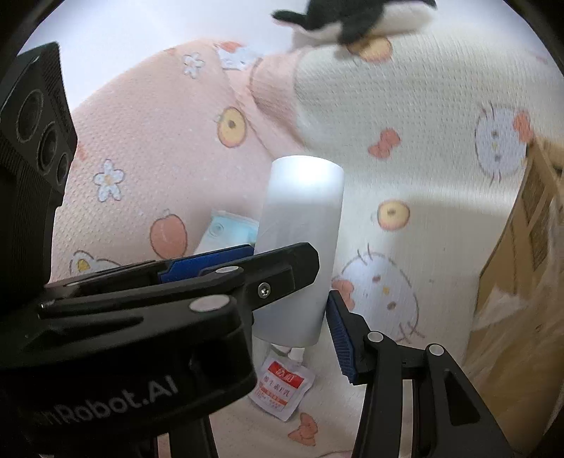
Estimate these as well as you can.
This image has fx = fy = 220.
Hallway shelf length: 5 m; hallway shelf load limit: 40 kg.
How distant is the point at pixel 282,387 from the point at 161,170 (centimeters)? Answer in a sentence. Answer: They're about 33.8 cm apart.
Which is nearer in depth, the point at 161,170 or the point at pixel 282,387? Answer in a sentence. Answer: The point at pixel 282,387 is closest.
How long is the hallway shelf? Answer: 5 m
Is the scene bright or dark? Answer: Fairly bright
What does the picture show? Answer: A black robot gripper holds a white cylindrical object over a pale patterned fabric, with a brown box wrapped in clear plastic at the right.
